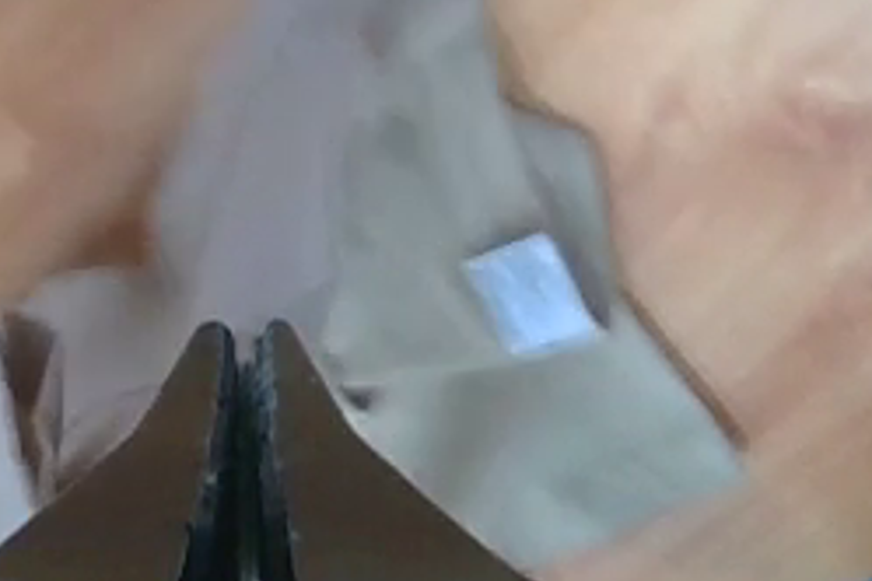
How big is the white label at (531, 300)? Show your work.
Real size ≈ 3.5 cm
Endpoints: (503, 245), (556, 348)
Size in the image = √((556 - 503)² + (348 - 245)²) = 116 px
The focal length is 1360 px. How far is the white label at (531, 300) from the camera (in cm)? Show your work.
Depth = focal length × real size / size in the image = 1360 × 3.5 / 116 = 41.0 cm
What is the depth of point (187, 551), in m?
0.087
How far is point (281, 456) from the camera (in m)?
0.106
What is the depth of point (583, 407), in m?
0.432
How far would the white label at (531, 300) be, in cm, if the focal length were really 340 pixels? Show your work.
Depth = focal length × real size / size in the image = 340 × 3.5 / 116 = 10.3 cm
